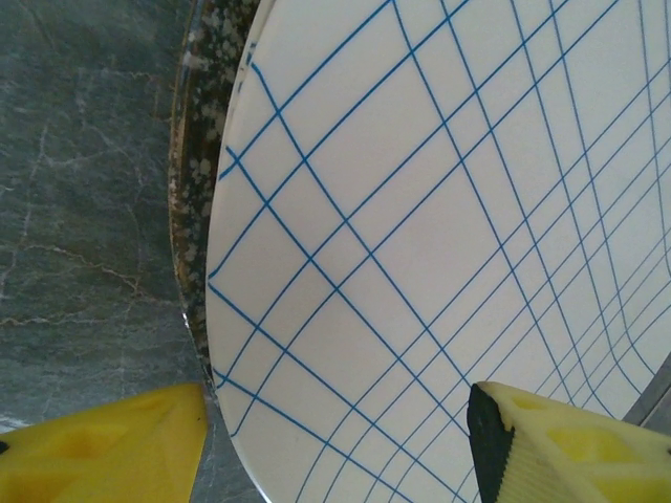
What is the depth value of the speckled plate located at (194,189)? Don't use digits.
Eight centimetres
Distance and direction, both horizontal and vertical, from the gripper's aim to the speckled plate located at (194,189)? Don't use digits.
Three centimetres left; five centimetres up
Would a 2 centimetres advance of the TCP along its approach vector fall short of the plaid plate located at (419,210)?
Yes
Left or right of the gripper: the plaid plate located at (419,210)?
Right
